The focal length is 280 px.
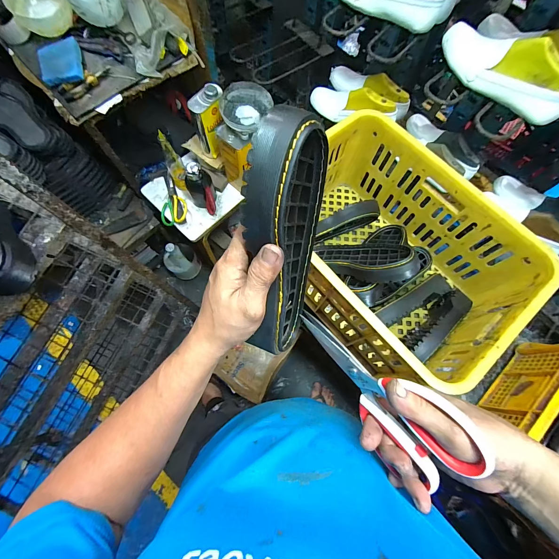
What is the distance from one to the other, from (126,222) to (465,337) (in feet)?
3.744

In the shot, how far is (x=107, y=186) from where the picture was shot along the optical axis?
1064mm

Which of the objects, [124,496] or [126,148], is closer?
[124,496]

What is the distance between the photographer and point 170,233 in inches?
49.07

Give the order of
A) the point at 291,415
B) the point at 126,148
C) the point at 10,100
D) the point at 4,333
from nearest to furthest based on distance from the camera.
the point at 291,415 < the point at 4,333 < the point at 10,100 < the point at 126,148

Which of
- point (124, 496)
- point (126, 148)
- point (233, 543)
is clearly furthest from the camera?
point (126, 148)

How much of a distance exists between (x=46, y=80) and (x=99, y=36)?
222mm

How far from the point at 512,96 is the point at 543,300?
0.390 m

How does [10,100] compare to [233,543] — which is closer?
[233,543]

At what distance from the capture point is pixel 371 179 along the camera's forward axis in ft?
2.426

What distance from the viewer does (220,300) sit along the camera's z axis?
26.8 cm

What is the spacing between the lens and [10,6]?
73.4 cm

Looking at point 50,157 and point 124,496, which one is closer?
point 124,496

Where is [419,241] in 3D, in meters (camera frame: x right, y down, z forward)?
(0.372, -0.099, 0.737)

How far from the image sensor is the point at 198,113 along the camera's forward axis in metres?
0.792

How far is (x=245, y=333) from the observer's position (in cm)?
27.6

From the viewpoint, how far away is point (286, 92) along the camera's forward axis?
1.354 meters

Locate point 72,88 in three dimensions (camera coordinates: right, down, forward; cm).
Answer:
(-55.7, -51.1, 74.1)

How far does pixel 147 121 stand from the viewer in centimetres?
105.2

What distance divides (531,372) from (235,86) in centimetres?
102.0

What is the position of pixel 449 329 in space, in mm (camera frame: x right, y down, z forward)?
(356, 105, 582)

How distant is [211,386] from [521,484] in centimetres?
111.0

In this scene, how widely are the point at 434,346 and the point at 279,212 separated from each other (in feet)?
1.623
